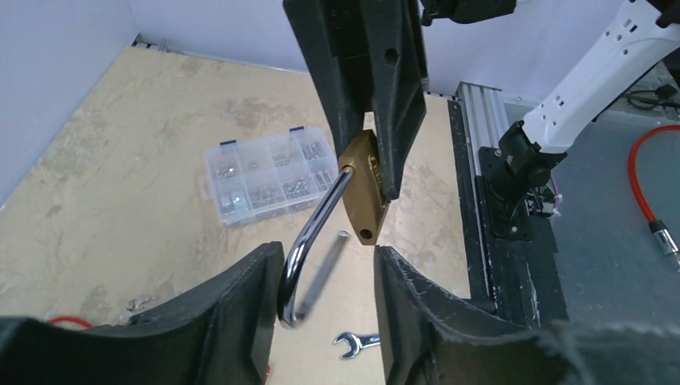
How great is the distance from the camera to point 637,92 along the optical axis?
33.85 inches

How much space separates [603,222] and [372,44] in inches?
25.27

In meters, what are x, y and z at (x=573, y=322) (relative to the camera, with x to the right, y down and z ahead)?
(0.340, 0.188, 0.508)

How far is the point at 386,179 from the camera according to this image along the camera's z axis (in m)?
0.202

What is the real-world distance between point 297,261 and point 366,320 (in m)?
0.382

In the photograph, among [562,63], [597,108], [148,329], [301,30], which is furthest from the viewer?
[562,63]

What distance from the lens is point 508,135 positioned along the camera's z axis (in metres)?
0.539

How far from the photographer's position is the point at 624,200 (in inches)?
25.77

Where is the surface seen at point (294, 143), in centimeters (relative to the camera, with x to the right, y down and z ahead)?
(-8.6, -8.7, 58.5)

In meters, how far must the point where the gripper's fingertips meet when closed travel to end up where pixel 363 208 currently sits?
0.050

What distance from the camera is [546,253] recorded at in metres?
0.565

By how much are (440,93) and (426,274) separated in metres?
0.486

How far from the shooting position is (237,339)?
8.8 centimetres

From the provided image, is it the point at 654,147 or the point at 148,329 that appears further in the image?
the point at 654,147

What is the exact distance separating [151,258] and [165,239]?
0.033 metres

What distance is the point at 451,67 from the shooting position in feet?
2.519

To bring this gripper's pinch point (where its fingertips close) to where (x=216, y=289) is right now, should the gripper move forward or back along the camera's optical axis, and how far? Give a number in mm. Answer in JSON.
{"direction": "back", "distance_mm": 58}

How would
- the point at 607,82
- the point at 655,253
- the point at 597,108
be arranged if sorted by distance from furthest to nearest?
1. the point at 655,253
2. the point at 597,108
3. the point at 607,82

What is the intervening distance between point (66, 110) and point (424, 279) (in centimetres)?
73.2

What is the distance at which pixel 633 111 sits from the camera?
2.679 feet

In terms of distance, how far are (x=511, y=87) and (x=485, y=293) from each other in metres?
0.511

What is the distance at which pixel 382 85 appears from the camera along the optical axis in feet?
0.630

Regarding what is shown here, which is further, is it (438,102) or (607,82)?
(438,102)

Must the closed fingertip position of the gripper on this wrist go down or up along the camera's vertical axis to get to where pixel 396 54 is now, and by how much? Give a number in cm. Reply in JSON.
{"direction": "up", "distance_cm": 10.1}

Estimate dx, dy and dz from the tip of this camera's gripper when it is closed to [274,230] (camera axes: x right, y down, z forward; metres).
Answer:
(-0.101, 0.030, 0.385)

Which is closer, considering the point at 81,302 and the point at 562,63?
the point at 81,302

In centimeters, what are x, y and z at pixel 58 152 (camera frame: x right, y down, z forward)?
(-47.2, -7.0, 55.9)
